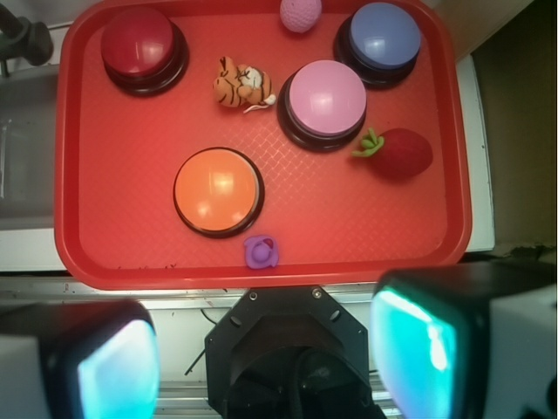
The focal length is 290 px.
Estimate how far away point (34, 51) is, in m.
0.292
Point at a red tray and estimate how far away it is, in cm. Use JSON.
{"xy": [132, 219], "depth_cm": 28.5}
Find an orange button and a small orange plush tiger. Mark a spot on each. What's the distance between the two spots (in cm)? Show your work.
Orange button: at (216, 187), depth ≈ 25.3 cm
Small orange plush tiger: at (240, 85), depth ≈ 26.5 cm
Difference across the image ≈ 9.8 cm
Depth difference = 26.5 − 25.3 = 1.2 cm
Straight-line distance = √(difference across the image² + depth difference²) = √(9.8² + 1.2²) = 9.9 cm
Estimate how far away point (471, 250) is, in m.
0.296
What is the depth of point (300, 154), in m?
0.293
